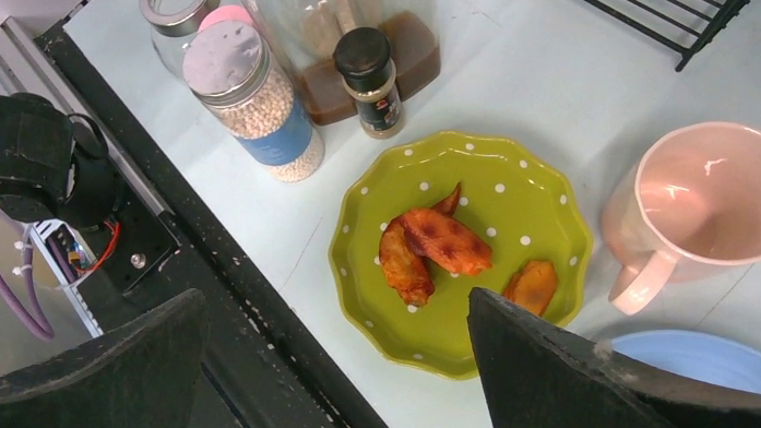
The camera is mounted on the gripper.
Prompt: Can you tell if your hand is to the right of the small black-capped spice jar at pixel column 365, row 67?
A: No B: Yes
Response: A

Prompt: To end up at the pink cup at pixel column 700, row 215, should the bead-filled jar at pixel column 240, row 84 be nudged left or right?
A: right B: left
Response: A

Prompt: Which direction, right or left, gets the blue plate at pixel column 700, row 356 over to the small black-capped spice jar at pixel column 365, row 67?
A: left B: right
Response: A

